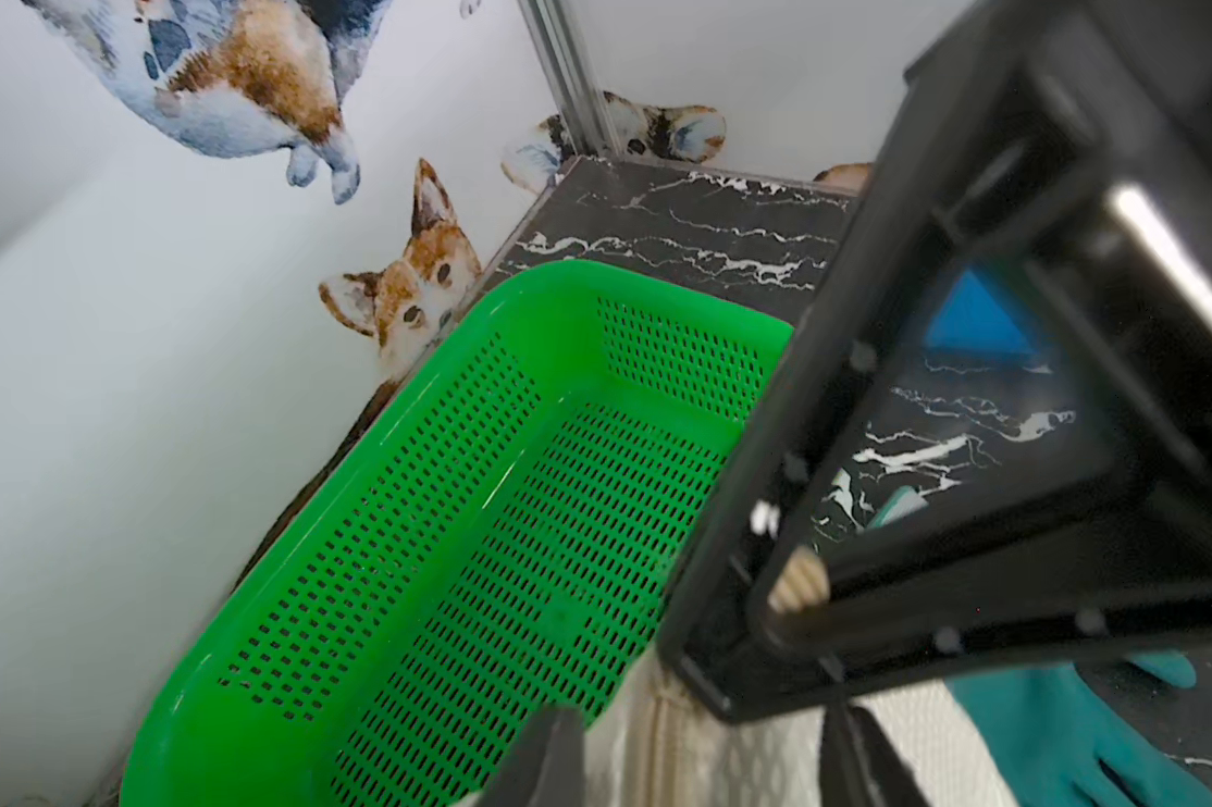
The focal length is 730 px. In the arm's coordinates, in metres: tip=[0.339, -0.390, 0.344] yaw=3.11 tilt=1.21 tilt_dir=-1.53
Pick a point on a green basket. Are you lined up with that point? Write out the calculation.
Green basket: at (456, 597)
Going straight down, the gripper lands at: (709, 749)
Error right in the picture ≈ -0.227 m
Error up in the picture ≈ 0.173 m
Picture right, in the arm's axes = (cos(yaw), sin(yaw)) = (cos(3.11), sin(3.11)) = (-1.000, 0.032)
Picture up, in the arm's axes = (-sin(yaw), cos(yaw)) = (-0.032, -1.000)
Move = error right · picture right + error up · picture up = -0.227 · (-1.000, 0.032) + 0.173 · (-0.032, -1.000) = (0.221, -0.180) m
New position = tip + move = (0.339, -0.390) + (0.221, -0.180) = (0.560, -0.570) m
Length of the move = √(0.221² + (-0.180)²) = 0.285 m
Lined up (within 0.02 m)? 0.285 ≥ 0.02, so no
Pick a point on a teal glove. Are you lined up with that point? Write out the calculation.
Teal glove: at (1072, 756)
Going straight down, the gripper lands at: (709, 749)
Error right in the picture ≈ 0.124 m
Error up in the picture ≈ 0.068 m
Picture right, in the arm's axes = (cos(yaw), sin(yaw)) = (cos(3.11), sin(3.11)) = (-1.000, 0.032)
Picture up, in the arm's axes = (-sin(yaw), cos(yaw)) = (-0.032, -1.000)
Move = error right · picture right + error up · picture up = 0.124 · (-1.000, 0.032) + 0.068 · (-0.032, -1.000) = (-0.126, -0.064) m
New position = tip + move = (0.339, -0.390) + (-0.126, -0.064) = (0.213, -0.454) m
Length of the move = √((-0.126)² + (-0.064)²) = 0.141 m
Lined up (within 0.02 m)? 0.141 ≥ 0.02, so no
